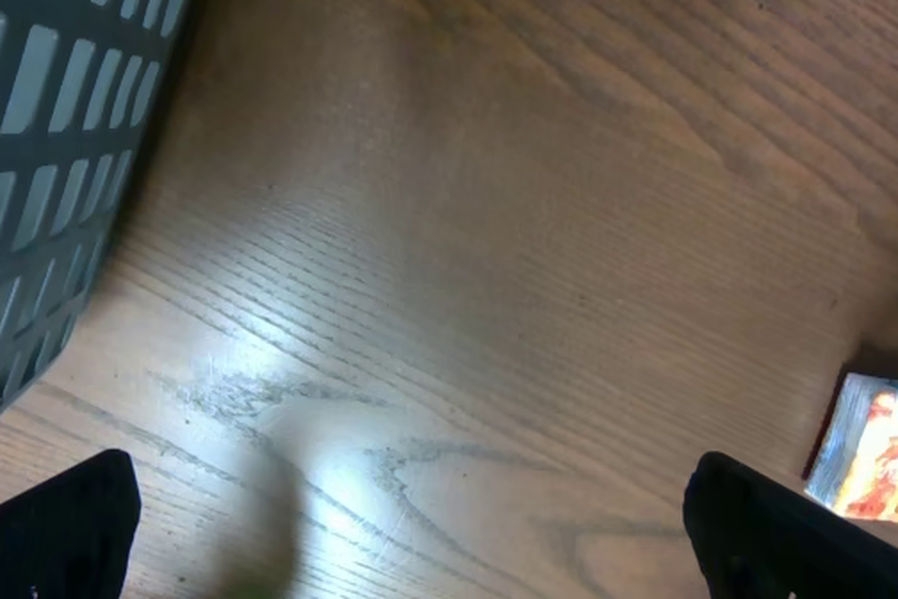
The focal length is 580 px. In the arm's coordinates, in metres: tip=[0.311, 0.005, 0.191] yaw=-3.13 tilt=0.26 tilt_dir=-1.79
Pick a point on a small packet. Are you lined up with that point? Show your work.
Small packet: at (897, 418)
Going straight down, the gripper lands at: (381, 265)
Gap right in the picture ≈ 0.264 m
Gap up in the picture ≈ -0.074 m
Picture right, in the arm's axes = (cos(yaw), sin(yaw)) = (cos(-3.13), sin(-3.13)) = (-1.000, -0.012)
Picture up, in the arm's axes = (-sin(yaw), cos(yaw)) = (0.012, -1.000)
Move = gap right × picture right + gap up × picture up = 0.264 × (-1.000, -0.012) + (-0.074) × (0.012, -1.000) = (-0.265, 0.071) m
Target = tip + move = (0.311, 0.005) + (-0.265, 0.071) = (0.046, 0.076) m
Length of the move = √((-0.265)² + 0.071²) = 0.274 m
Lined up (within 0.02 m)? 0.274 ≥ 0.02, so no
